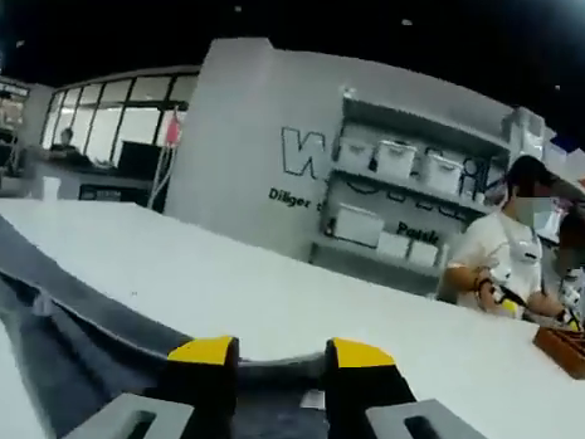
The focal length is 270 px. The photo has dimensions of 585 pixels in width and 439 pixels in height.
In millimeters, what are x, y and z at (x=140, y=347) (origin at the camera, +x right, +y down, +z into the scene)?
(-143, 124, 203)

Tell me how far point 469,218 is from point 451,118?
100.8cm

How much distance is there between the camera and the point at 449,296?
98.7cm

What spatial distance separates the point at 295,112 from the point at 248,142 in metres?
0.58

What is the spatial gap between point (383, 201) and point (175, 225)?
2.00m

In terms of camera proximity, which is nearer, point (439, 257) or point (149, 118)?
point (439, 257)

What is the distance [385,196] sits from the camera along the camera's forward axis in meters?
2.42

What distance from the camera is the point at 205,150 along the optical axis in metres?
2.75

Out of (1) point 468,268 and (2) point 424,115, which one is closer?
(1) point 468,268

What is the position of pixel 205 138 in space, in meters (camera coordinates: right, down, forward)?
(-0.946, -0.891, 2.736)

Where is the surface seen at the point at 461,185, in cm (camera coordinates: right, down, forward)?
(168.2, -33.1, 225.9)

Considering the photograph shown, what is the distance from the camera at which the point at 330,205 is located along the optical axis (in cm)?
254.2

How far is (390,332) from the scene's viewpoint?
0.47 meters

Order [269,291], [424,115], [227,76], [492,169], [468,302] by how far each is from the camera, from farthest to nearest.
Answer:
1. [227,76]
2. [492,169]
3. [424,115]
4. [468,302]
5. [269,291]

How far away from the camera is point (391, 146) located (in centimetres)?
177.2

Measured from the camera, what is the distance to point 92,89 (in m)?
4.10

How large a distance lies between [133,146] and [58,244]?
13.120 ft

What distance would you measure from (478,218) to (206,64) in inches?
134.28

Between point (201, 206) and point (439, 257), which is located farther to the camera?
point (201, 206)

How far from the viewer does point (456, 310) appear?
711 mm

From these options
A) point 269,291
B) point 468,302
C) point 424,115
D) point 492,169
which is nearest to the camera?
point 269,291

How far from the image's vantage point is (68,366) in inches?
5.97

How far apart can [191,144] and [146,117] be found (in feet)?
5.91
